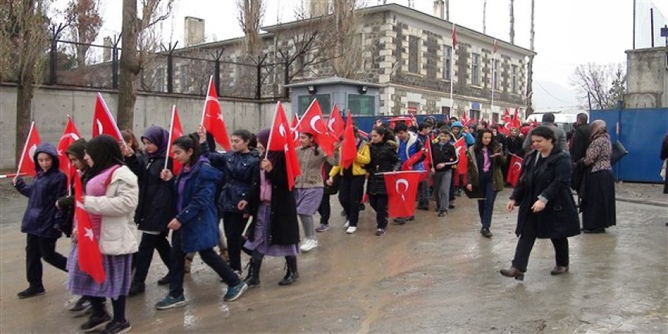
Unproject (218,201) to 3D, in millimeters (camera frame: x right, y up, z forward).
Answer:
(-1269, -381, 6508)

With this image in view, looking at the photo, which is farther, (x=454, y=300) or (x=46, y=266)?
(x=46, y=266)

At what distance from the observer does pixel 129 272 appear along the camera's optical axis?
4.78 meters

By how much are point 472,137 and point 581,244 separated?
5.03m

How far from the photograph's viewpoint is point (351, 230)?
874 centimetres

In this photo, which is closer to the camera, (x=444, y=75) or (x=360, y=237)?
(x=360, y=237)

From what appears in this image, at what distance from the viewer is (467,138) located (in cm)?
1232

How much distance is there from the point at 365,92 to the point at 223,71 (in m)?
5.60

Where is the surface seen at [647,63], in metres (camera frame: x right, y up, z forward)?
(9.96, 3.29, 18.75)

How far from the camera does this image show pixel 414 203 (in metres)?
9.36

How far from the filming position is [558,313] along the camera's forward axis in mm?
5105

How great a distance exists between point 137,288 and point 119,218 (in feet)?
4.90

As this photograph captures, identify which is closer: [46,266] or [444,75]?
[46,266]

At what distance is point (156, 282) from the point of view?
20.9 ft

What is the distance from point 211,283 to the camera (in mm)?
6305

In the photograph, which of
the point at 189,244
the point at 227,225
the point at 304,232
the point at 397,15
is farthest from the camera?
the point at 397,15

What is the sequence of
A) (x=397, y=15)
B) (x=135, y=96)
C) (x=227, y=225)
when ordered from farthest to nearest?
(x=397, y=15) > (x=135, y=96) > (x=227, y=225)

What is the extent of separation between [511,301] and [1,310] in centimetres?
472

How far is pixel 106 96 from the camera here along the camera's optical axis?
16.8 metres

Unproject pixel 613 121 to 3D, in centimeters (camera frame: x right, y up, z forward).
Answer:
(724, 117, 1526)

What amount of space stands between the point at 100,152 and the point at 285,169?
187 centimetres

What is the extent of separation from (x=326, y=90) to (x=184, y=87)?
5115 millimetres

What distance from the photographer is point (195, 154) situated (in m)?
5.45
